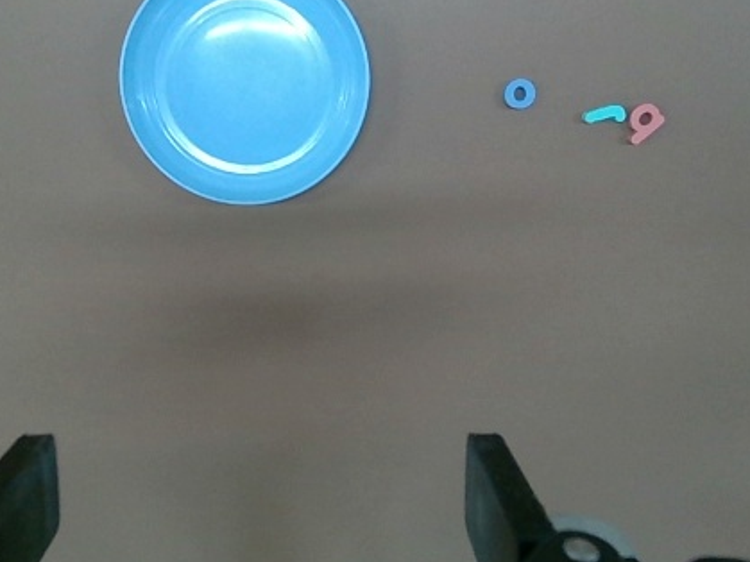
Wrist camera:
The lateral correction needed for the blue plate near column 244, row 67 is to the left.
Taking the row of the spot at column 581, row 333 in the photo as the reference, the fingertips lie below it.
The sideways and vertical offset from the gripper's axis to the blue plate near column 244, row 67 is 0.042 m to the left and 0.124 m up.
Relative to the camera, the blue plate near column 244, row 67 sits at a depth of 0.564 m.
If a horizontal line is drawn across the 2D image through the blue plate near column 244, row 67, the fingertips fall below it.
